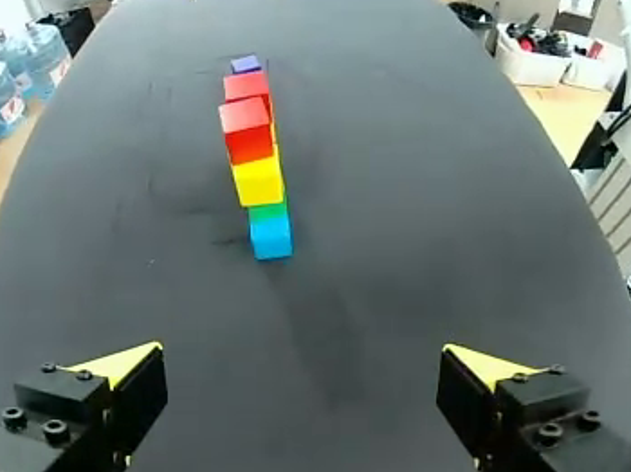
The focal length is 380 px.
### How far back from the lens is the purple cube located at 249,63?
That's 17.0 in.

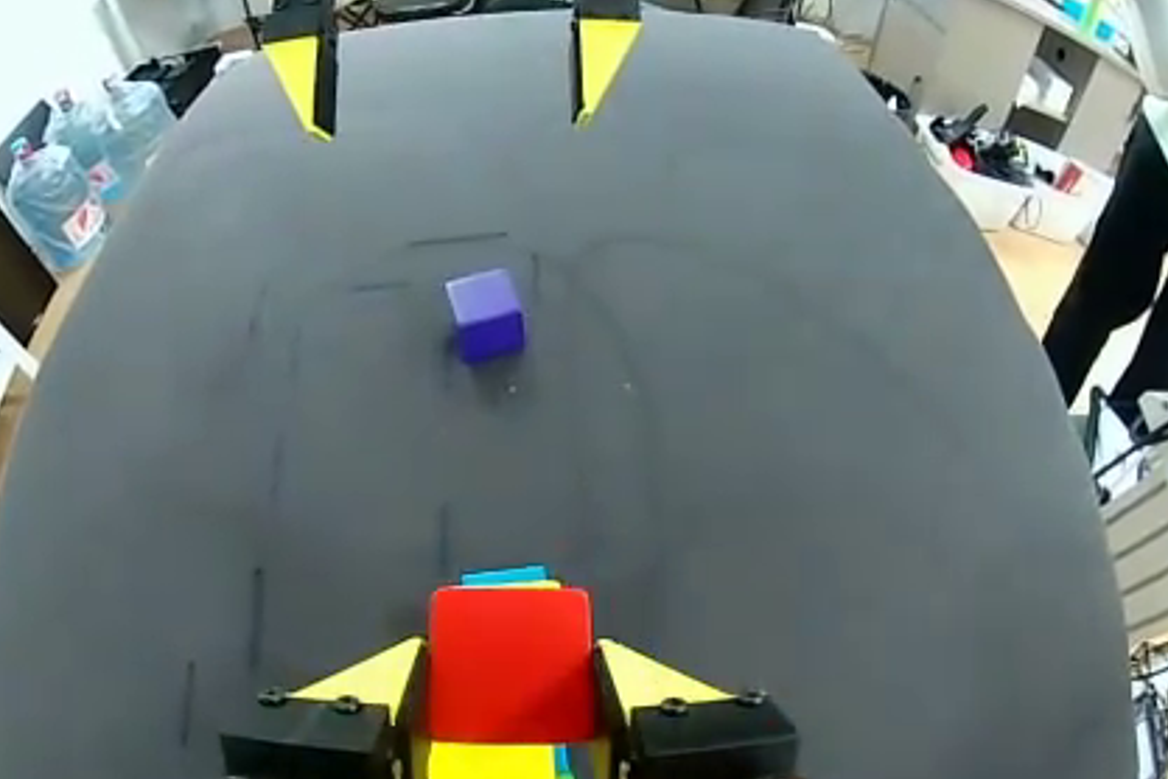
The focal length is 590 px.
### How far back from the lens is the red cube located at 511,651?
That's 4.1 in.

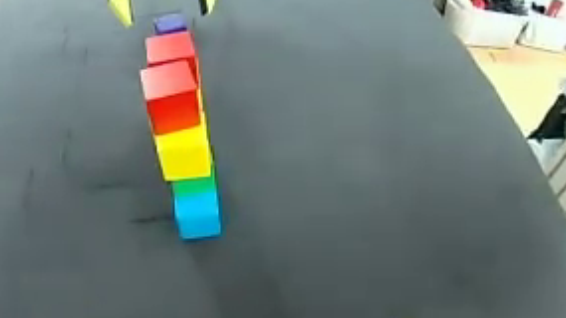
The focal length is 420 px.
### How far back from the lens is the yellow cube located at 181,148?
That's 9.7 in.

